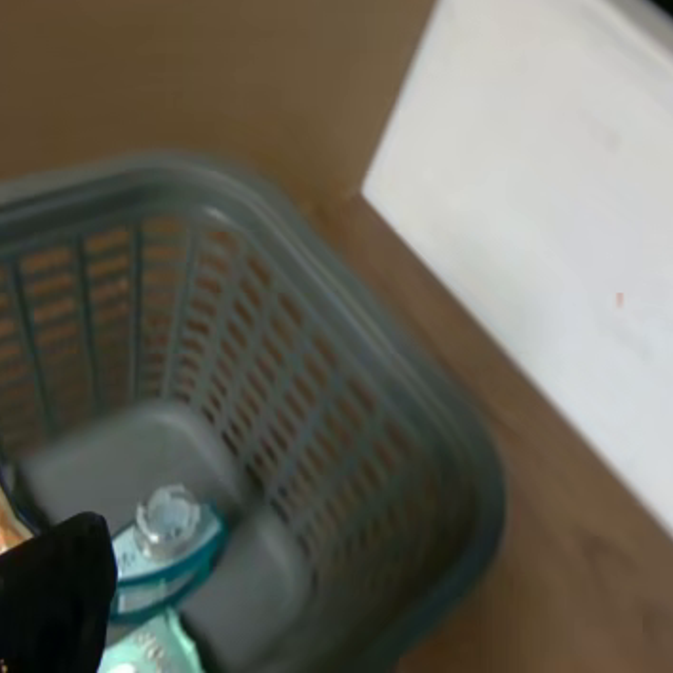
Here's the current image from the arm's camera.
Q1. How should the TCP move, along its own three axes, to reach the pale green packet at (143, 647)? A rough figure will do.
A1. Left 17cm, then down 29cm, then forward 20cm

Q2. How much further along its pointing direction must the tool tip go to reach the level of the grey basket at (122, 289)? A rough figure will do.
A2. 31cm

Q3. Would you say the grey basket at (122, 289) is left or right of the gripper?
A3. Left

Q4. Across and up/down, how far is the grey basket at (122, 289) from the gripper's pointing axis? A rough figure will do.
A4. Left 19cm, then down 8cm

